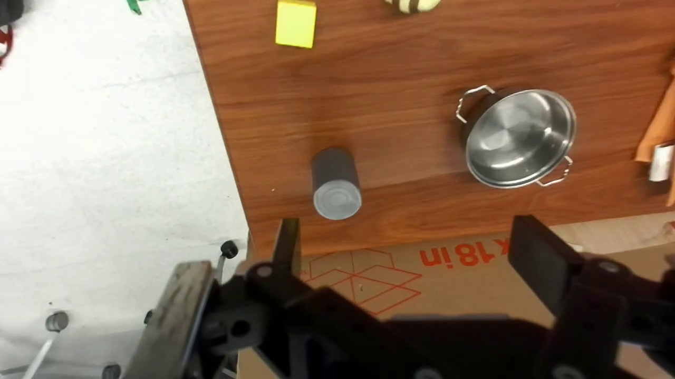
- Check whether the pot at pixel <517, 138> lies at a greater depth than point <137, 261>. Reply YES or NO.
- NO
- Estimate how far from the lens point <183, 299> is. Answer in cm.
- About 10.0 cm.
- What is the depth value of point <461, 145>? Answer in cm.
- Somewhere near 39.5 cm.
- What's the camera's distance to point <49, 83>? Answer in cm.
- 103.9 cm from the camera.
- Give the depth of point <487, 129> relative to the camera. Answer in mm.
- Somewhere near 386 mm.
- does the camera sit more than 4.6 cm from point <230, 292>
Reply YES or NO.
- YES
